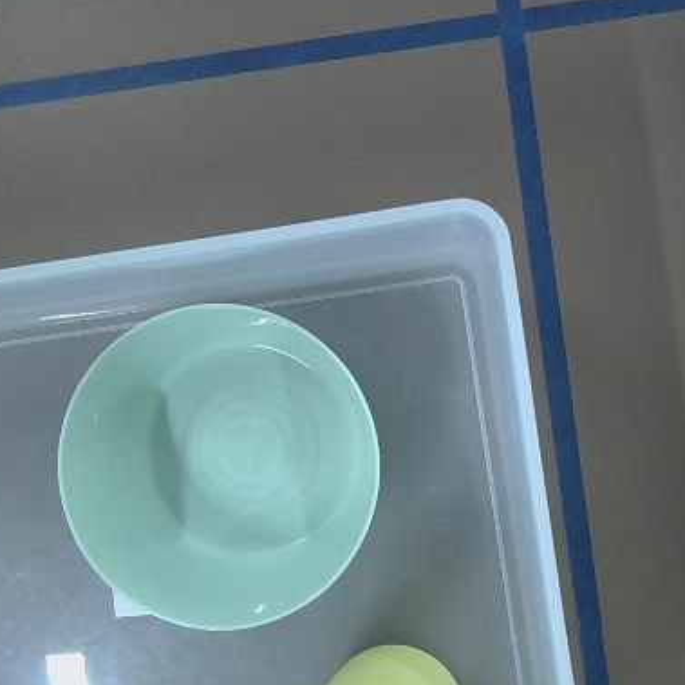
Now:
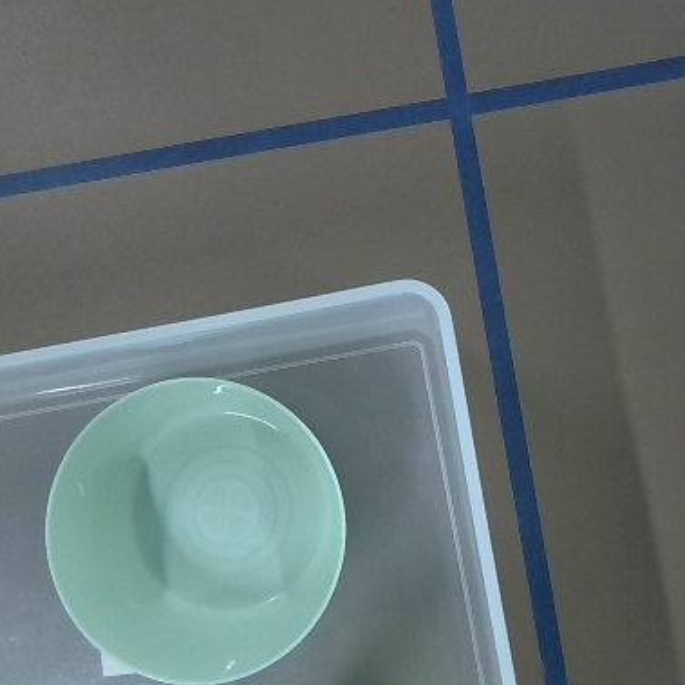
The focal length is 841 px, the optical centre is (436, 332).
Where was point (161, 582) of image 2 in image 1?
[179, 521]
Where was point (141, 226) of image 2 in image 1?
[164, 143]
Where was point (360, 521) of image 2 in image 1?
[390, 465]
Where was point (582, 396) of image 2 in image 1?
[632, 341]
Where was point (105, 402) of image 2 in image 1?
[123, 328]
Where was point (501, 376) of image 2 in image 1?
[546, 317]
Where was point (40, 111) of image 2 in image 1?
[57, 14]
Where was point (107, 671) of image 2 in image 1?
[120, 611]
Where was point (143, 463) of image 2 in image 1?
[162, 396]
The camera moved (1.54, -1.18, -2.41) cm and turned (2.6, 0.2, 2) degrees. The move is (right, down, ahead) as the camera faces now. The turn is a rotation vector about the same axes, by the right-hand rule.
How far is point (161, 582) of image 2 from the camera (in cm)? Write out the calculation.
In image 1: (179, 521)
Lens distortion: small
Without the rotation = (179, 521) rotated by (-2.6, -0.2, -2) degrees = (180, 571)
Disparity in x = 180 - 161 = 19 px
Pixels from centre = 180 - 436 = -256 px
Depth = (focal length × move right - pixels from centre × move ahead) / disparity = (841 × 1.54 - (-256) × (-2.41)) / 19 = (1295.14 - 616.96) / 19 = 678.18 / 19 = 35.7 cm
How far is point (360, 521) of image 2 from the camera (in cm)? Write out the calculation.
In image 1: (390, 465)
Lens distortion: small
Without the rotation = (390, 465) rotated by (-2.6, -0.2, -2) degrees = (392, 506)
Disparity in x = 392 - 360 = 32 px
Pixels from centre = 392 - 436 = -44 px
Depth = (focal length × move right - pixels from centre × move ahead) / disparity = (841 × 1.54 - (-44) × (-2.41)) / 32 = (1295.14 - 106.04) / 32 = 1189.1 / 32 = 37.2 cm
